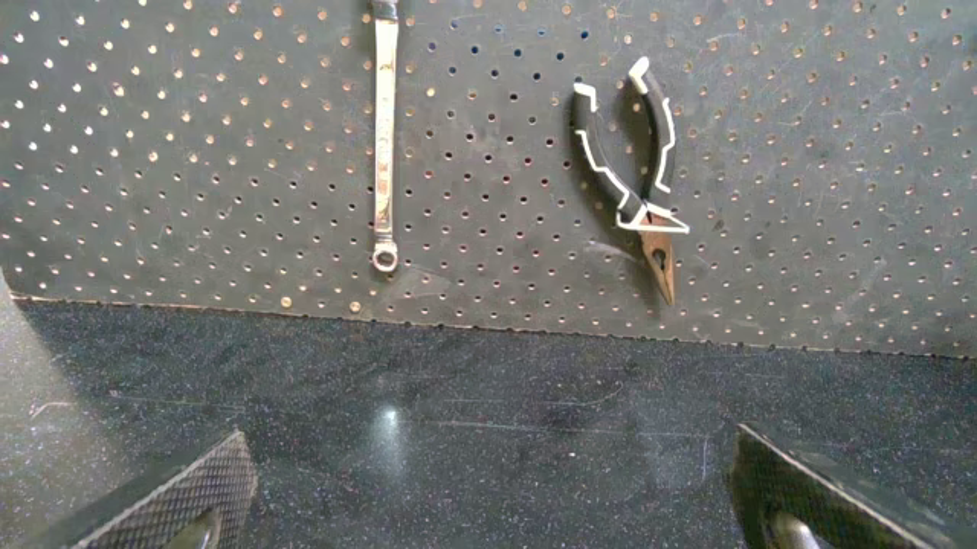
**In the left-right direction, how far is the pliers from the fingers?
[a] left: 93 mm [b] right: 93 mm**
[b] right: 93 mm

**Tell me the sideways distance I'd have to cover to line up with the slim silver wrench.
[a] right: 83 mm [b] left: 83 mm**
[b] left: 83 mm

**By how much should the gripper move forward to bring its tips level with the pliers?
[a] 52 mm [b] 243 mm [c] 112 mm**
[b] 243 mm

